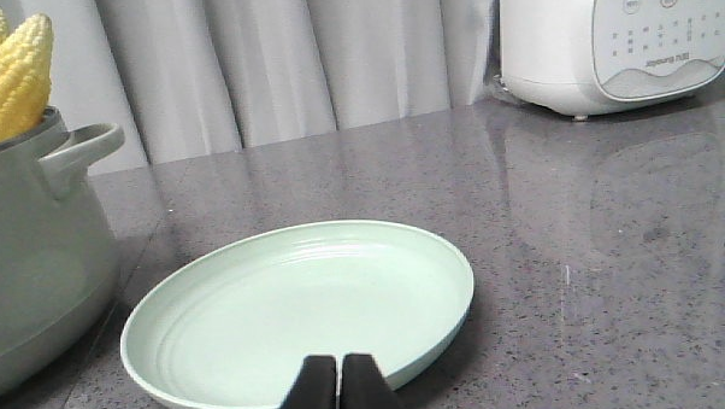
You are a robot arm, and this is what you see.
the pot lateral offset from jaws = 0.163 meters to the left.
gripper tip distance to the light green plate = 0.244 meters.
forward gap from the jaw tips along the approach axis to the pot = 0.207 meters.
